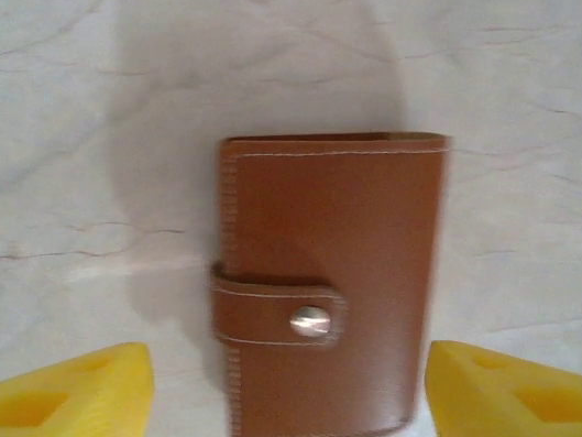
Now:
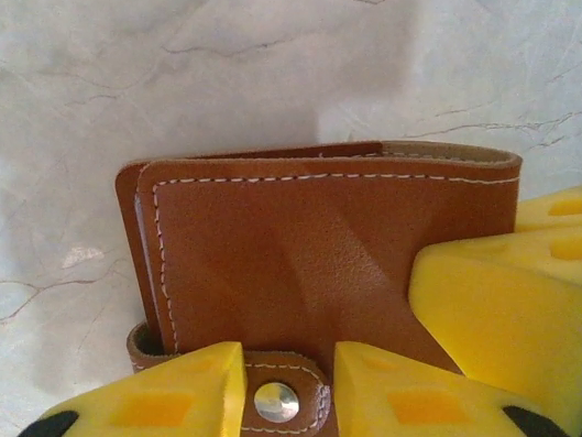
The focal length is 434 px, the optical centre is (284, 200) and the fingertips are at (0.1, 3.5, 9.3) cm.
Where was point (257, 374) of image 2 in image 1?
[293, 302]
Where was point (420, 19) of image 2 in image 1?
[419, 73]
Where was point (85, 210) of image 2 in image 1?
[183, 180]
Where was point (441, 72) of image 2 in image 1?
[432, 109]
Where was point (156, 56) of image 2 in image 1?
[252, 83]
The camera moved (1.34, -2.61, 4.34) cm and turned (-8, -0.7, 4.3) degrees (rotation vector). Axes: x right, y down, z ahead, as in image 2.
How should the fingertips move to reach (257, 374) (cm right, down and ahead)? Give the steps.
In image 1: (293, 302)
Lens distortion: small
Without the rotation = (293, 302) rotated by (8, 0.7, -4.3) degrees = (303, 239)
Disparity in y = 239 - 374 = -135 px
Pixels from centre = 239 - 200 = 39 px
Depth = (focal length × move down - pixels from centre × move ahead) / disparity = (434 × (-2.61) - 39 × 4.34) / (-135) = (-1132.74 - 169.26) / (-135) = -1302 / (-135) = 9.6 cm
Right of the camera = (x - centre x) × depth / focal length = (257 - 284) × 9.6 / 434 = -0.6 cm
Down from the camera = (y - centre y) × depth / focal length = (374 - 200) × 9.6 / 434 = 3.8 cm
From the fingertips = (right, down, depth) - fingertips = (-0.6, 3.8, 9.6) - (0.1, 3.5, 9.3) = (-0.7, 0.3, 0.3) cm
Between the fingers? yes
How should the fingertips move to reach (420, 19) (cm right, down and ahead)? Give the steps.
In image 1: (419, 73)
Lens distortion: small
Without the rotation = (419, 73) rotated by (8, 0.7, -4.3) degrees = (420, -7)
Disparity in y = -7 - 19 = -26 px
Pixels from centre = -7 - 200 = -207 px
Depth = (focal length × move down - pixels from centre × move ahead) / disparity = (434 × (-2.61) - (-207) × 4.34) / (-26) = (-1132.74 - (-898.38)) / (-26) = -234.36 / (-26) = 9.0 cm
Right of the camera = (x - centre x) × depth / focal length = (420 - 284) × 9.0 / 434 = 2.8 cm
Down from the camera = (y - centre y) × depth / focal length = (19 - 200) × 9.0 / 434 = -3.8 cm
From the fingertips = (right, down, depth) - fingertips = (2.8, -3.8, 9.0) - (0.1, 3.5, 9.3) = (2.7, -7.3, -0.3) cm
Between the fingers? no
